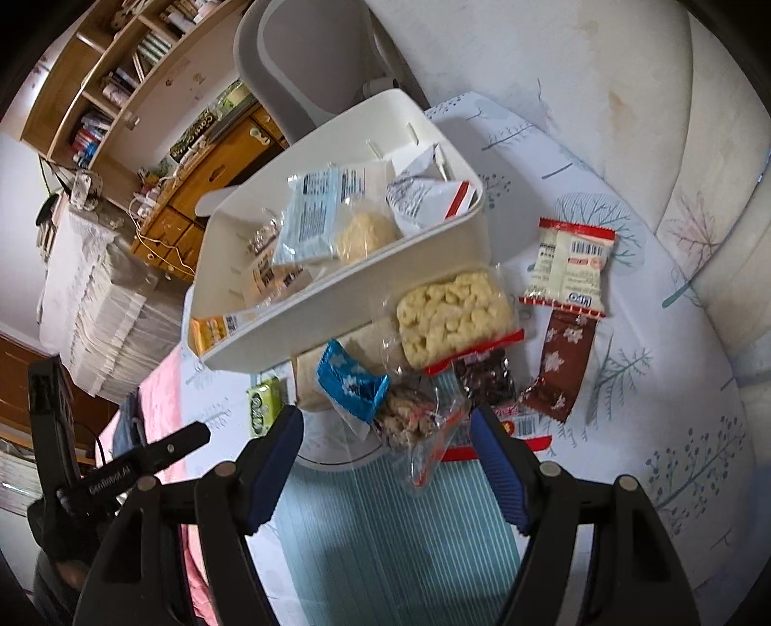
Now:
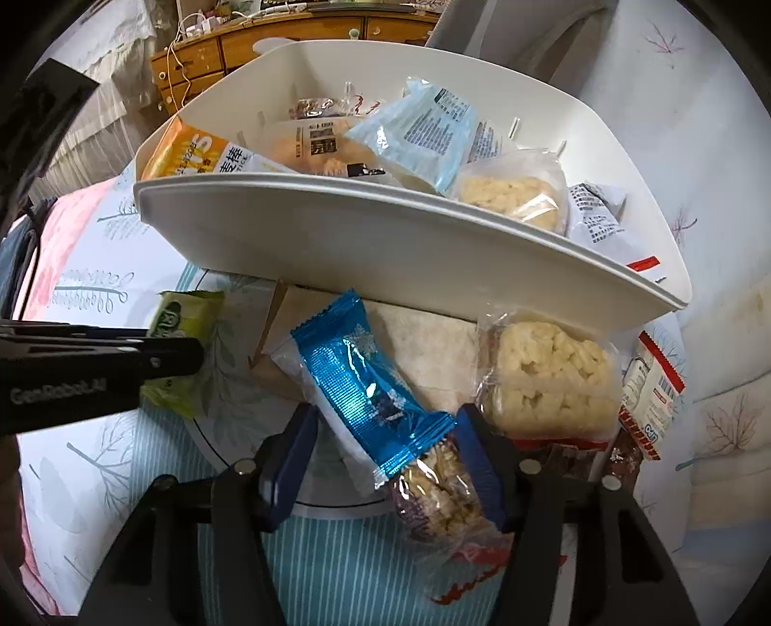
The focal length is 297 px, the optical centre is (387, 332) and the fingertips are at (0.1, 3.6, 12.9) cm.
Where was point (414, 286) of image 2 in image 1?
[345, 320]
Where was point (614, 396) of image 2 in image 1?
[496, 300]
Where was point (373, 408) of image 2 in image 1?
[351, 392]
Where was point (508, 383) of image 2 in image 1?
[404, 341]
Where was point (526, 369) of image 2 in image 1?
[411, 326]
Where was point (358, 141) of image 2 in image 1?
[280, 263]
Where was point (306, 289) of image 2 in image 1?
[306, 352]
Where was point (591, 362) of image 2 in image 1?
[462, 290]
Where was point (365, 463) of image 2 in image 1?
[358, 423]
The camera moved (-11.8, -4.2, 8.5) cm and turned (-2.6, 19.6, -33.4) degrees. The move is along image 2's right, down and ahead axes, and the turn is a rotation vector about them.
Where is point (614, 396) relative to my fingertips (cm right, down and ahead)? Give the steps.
Same point in image 1: (496, 300)
Lens distortion: too large to triangulate
Estimated depth ~ 13.1 cm
Right of the camera ~ 13.1 cm
Down from the camera ~ 3.7 cm
From the fingertips = (right, down, depth) - fingertips = (13.1, 3.7, 13.1) - (0.1, 3.6, 12.9) = (13.0, 0.1, 0.2) cm
Is that point where the fingertips would close? no
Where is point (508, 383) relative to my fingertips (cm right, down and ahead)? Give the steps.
Same point in image 1: (404, 341)
Lens distortion: small
With the camera's turn undone = (404, 341) rotated by (2.6, -19.6, 33.4) degrees = (302, 307)
Disparity in x = 302 - 508 = -206 px
Pixels from centre = 302 - 387 = -85 px
Depth = (focal length * move right - pixels from centre * move ahead) / disparity = (297 * (-11.8) - (-85) * 8.5) / (-206) = (-3504.6 - (-722.5)) / (-206) = -2782.1 / (-206) = 13.5 cm
Right of the camera ~ 5.9 cm
Down from the camera ~ 2.5 cm
From the fingertips = (right, down, depth) - fingertips = (5.9, 2.5, 13.5) - (0.1, 3.6, 12.9) = (5.8, -1.1, 0.6) cm
Is that point where the fingertips would close? no
